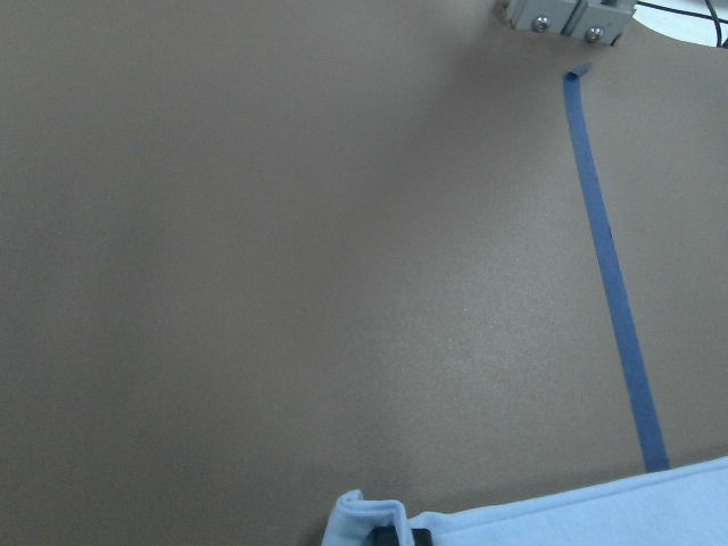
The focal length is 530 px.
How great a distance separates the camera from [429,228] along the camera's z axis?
22.8 centimetres

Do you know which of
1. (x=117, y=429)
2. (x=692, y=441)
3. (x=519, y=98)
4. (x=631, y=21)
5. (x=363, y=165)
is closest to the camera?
(x=117, y=429)

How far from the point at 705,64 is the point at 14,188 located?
1.245ft

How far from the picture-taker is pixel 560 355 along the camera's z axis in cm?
20.8

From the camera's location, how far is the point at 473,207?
0.781 feet

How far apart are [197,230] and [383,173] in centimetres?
8.5

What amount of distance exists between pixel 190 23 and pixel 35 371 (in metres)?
0.186

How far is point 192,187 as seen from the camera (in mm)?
219

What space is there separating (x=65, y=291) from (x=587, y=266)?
20.9cm

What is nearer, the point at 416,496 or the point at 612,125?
the point at 416,496

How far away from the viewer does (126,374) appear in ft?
0.582

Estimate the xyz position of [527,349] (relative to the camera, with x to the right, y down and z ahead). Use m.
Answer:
(0.064, 0.029, 0.207)

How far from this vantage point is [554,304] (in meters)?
0.220

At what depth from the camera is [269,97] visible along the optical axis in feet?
0.823

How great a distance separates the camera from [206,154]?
0.228 metres

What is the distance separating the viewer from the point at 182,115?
0.776 feet

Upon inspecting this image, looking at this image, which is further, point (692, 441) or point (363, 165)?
point (363, 165)

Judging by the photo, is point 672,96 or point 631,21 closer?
point 672,96

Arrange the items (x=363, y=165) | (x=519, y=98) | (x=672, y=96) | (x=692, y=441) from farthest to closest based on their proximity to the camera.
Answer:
(x=672, y=96), (x=519, y=98), (x=363, y=165), (x=692, y=441)

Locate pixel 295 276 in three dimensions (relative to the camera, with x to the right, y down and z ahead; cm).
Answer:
(-2.7, 0.0, 20.6)

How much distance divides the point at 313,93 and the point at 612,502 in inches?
8.36

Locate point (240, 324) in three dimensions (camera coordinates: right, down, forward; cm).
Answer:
(-4.5, 1.8, 19.3)

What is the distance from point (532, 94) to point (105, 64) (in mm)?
213
